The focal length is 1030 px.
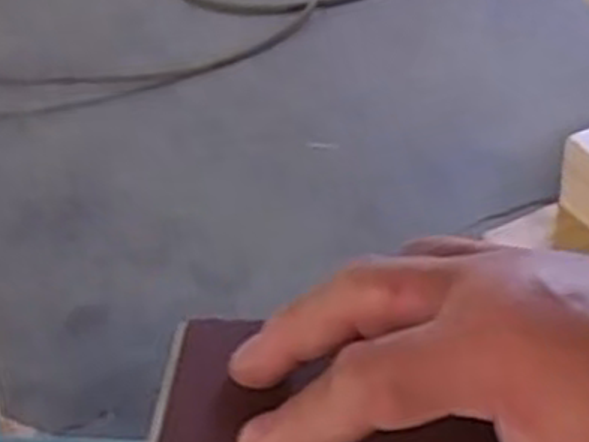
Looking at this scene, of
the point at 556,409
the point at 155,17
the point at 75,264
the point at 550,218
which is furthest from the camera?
the point at 155,17

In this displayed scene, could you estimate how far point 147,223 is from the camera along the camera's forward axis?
1.094m

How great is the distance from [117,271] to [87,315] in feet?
0.181

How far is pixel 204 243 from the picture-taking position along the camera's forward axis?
3.476ft

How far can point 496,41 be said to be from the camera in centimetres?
136.4

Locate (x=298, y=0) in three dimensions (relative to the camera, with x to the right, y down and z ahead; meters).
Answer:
(0.007, -0.319, 1.475)

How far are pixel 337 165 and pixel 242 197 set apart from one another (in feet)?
0.410

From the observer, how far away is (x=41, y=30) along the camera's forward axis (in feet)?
4.812

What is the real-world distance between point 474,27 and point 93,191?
579 mm

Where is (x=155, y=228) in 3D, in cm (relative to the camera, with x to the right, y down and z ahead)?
(-14.6, 0.7, 108.9)

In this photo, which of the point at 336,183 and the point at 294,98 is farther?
the point at 294,98

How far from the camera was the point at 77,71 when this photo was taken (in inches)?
52.64

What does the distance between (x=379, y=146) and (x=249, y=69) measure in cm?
21.4

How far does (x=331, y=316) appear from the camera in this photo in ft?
1.060

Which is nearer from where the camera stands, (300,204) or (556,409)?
(556,409)

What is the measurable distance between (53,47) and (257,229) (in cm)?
50.8

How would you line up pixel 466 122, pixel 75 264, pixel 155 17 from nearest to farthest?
pixel 75 264
pixel 466 122
pixel 155 17

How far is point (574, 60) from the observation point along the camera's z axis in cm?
130.5

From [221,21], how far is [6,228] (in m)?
0.486

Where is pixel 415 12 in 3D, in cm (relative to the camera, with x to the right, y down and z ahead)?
(17.0, -29.1, 142.5)

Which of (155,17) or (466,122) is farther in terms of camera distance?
(155,17)

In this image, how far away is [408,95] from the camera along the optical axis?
1.276m

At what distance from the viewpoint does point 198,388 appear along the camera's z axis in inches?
13.69
